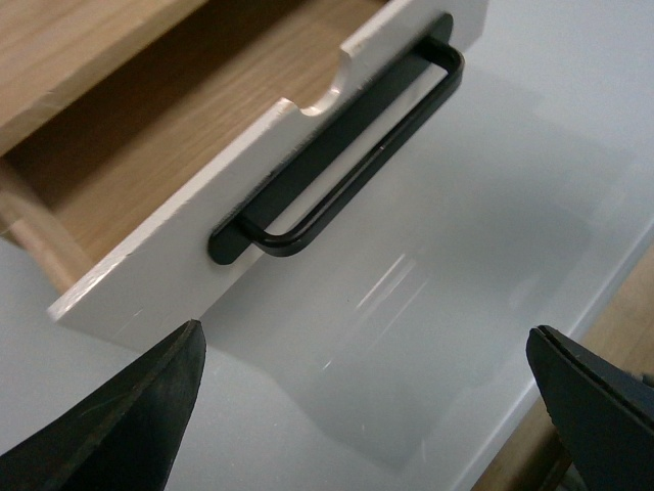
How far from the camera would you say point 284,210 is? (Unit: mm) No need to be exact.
Roughly 223 mm.
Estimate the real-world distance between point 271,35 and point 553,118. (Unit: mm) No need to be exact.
Looks like 293 mm.
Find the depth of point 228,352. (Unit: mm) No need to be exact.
Depth: 351 mm.
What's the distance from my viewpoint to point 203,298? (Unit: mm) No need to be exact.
Maybe 219 mm.
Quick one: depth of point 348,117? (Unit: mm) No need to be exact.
The depth is 221 mm.
